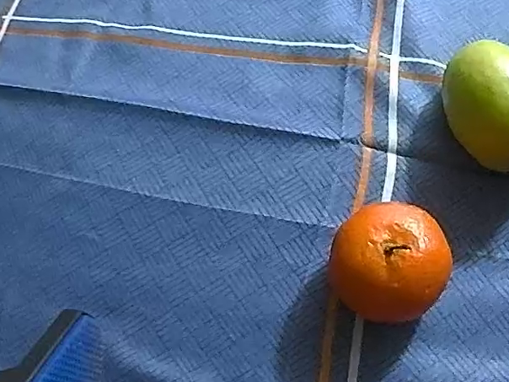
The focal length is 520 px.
Q1. Is the orange seen at x=389, y=266 too wide for fingers limited to a 2 cm opening? (yes/no)
A1. yes

Q2. Without touching the camera, which way should the orange seen at x=389, y=266 be moved sideways so that it's centred horizontally in the frame?
A2. left

